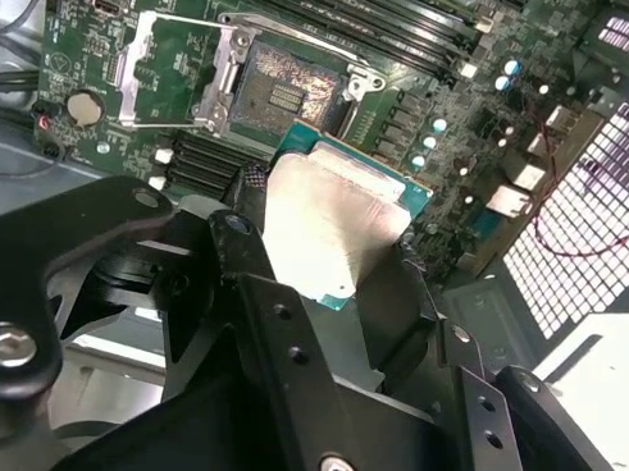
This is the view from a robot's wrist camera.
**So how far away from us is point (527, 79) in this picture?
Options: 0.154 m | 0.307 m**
0.307 m

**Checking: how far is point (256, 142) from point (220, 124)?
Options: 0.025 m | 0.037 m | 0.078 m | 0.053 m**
0.025 m

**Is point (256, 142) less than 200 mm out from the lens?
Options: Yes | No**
No

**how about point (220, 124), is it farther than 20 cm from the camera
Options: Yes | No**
Yes

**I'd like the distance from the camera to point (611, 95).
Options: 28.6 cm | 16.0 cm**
28.6 cm

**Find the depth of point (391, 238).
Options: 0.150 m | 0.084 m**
0.150 m

